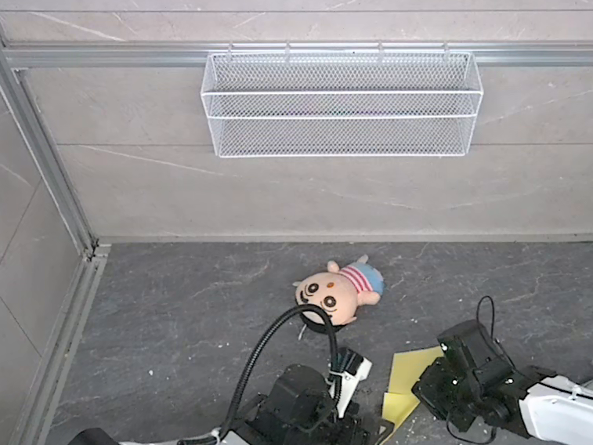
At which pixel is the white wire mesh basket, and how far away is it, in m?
(395, 113), 0.959 m
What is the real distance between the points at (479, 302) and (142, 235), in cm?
73.9
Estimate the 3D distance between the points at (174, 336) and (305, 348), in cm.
24.8
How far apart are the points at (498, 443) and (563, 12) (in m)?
0.70
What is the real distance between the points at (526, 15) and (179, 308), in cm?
79.7
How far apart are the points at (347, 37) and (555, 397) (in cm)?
64.6
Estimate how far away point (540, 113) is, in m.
1.05
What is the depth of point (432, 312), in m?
1.11
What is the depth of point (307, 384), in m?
0.70
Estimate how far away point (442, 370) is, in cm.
84.2
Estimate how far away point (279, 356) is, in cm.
104.9
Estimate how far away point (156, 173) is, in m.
1.14
